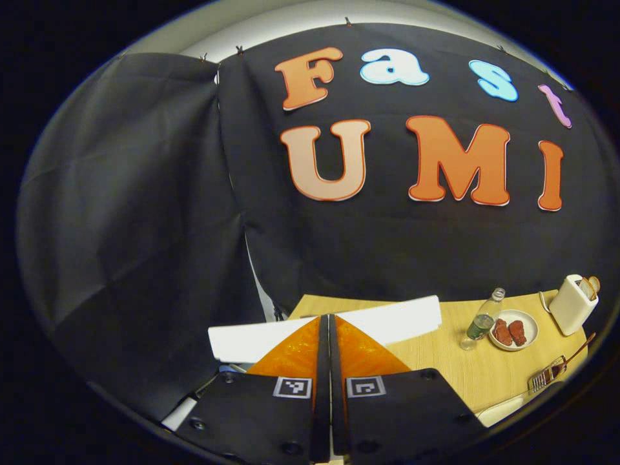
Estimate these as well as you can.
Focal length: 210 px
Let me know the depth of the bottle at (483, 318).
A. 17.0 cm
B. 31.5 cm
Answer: B. 31.5 cm
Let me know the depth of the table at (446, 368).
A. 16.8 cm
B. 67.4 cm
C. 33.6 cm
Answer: C. 33.6 cm
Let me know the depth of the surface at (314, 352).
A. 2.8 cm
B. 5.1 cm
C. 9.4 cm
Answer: C. 9.4 cm
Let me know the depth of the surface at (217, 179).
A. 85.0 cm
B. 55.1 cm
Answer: A. 85.0 cm
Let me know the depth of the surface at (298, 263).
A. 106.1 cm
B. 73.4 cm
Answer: A. 106.1 cm
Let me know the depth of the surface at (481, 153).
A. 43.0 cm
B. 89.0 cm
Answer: A. 43.0 cm
